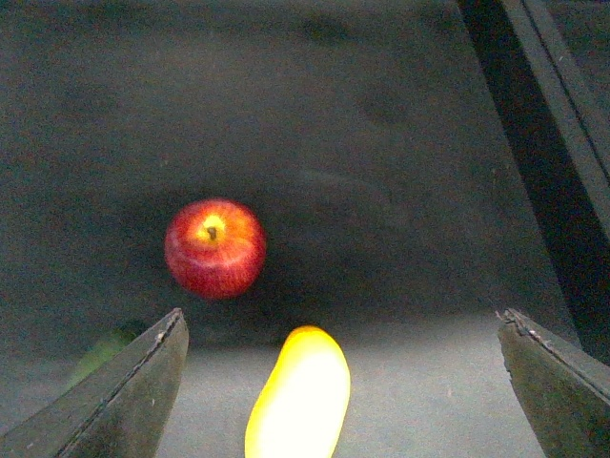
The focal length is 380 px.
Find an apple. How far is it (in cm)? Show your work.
Pixel: (216, 248)
Edges: (164, 249), (265, 249)
Size in pixels = 265 - 164 = 101 px
True size ≈ 7.6 cm
Depth = focal length × true size / size in pixels = 380 × 7.6 / 101 = 28.6 cm
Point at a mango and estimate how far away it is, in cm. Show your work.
Pixel: (300, 391)
Edges: (264, 387), (346, 411)
Size in pixels = √((346 - 264)² + (411 - 387)²) = 85 px
True size ≈ 5.9 cm
Depth = focal length × true size / size in pixels = 380 × 5.9 / 85 = 26.4 cm
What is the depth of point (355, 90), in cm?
45.1
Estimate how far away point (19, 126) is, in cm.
39.5
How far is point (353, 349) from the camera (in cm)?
31.6
